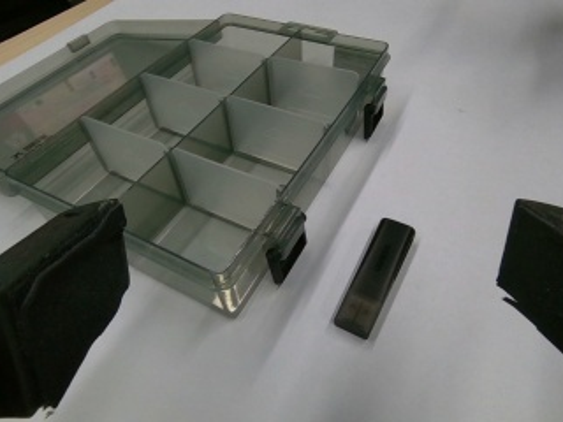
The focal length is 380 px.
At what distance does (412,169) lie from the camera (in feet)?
0.759

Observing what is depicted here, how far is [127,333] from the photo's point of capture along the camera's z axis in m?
0.172

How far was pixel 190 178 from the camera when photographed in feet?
0.644

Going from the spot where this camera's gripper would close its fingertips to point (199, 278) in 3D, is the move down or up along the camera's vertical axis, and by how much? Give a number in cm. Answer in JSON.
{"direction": "down", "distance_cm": 2.4}

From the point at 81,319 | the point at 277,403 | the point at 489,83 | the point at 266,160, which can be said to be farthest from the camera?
the point at 489,83

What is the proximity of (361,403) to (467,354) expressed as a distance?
0.164ft

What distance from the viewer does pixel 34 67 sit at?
310 millimetres

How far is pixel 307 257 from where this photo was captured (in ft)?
0.634

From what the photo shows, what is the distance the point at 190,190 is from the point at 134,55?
0.188 m

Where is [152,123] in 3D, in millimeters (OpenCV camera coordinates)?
(-91, -61, 269)

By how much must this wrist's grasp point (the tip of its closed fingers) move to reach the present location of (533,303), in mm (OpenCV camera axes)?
(41, 17, -34)

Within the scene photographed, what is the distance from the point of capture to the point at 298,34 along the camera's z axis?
0.268 metres

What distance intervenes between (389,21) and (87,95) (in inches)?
10.95

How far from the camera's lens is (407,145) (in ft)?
0.807

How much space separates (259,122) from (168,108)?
6.9 centimetres

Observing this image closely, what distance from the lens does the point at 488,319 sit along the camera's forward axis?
0.168 meters

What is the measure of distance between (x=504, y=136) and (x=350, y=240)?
5.36 inches

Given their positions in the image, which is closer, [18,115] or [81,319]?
[81,319]

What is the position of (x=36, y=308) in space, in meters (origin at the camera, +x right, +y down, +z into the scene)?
(-0.040, 0.016, 0.062)

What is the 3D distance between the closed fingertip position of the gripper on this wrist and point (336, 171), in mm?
126

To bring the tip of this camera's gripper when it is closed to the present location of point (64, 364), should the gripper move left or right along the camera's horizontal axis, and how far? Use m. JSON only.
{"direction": "left", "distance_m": 0.050}

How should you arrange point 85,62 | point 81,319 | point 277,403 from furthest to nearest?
point 85,62
point 277,403
point 81,319

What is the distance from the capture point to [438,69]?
0.996 feet

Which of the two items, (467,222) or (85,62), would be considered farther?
(85,62)

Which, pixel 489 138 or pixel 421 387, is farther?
pixel 489 138

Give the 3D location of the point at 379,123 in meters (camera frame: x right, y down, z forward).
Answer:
(0.067, -0.060, 0.262)

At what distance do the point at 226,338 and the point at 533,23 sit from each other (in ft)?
1.279
